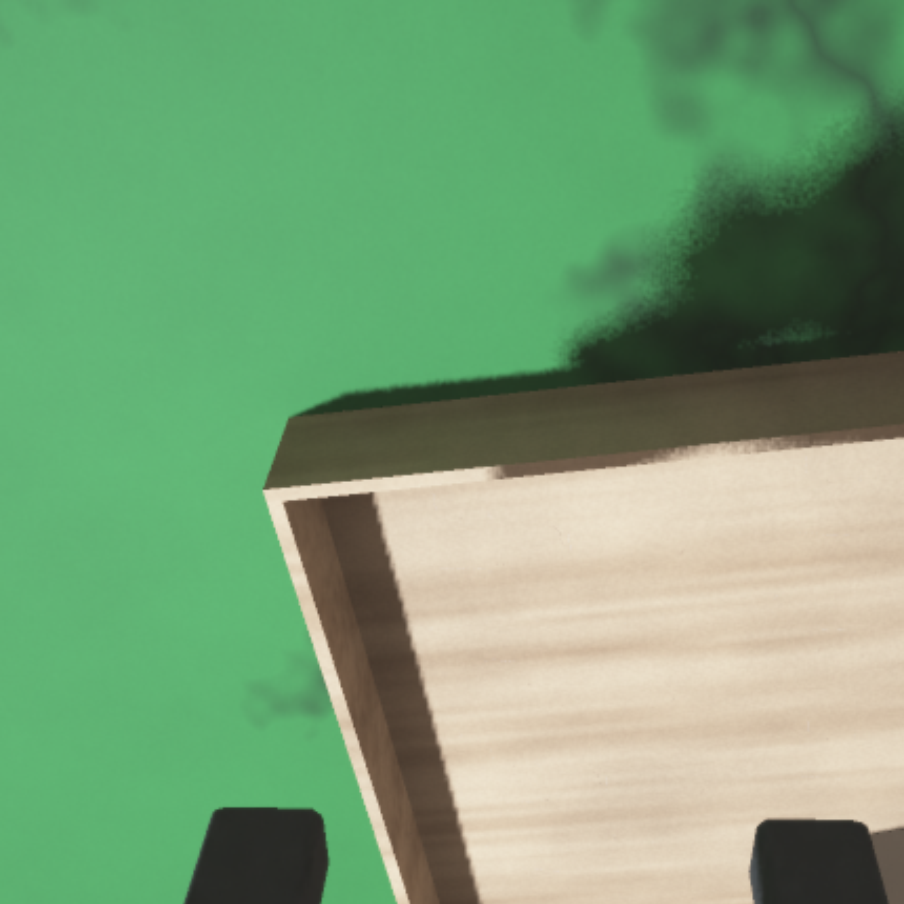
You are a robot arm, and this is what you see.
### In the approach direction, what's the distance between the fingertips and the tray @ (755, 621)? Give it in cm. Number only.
7.0

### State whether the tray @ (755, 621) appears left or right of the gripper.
right

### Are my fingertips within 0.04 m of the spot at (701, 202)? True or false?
False

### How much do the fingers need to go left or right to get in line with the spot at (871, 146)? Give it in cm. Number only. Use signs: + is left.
-4.4

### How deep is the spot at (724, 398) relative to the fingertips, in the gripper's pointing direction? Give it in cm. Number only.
6.4

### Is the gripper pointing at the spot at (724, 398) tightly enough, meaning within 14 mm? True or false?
False

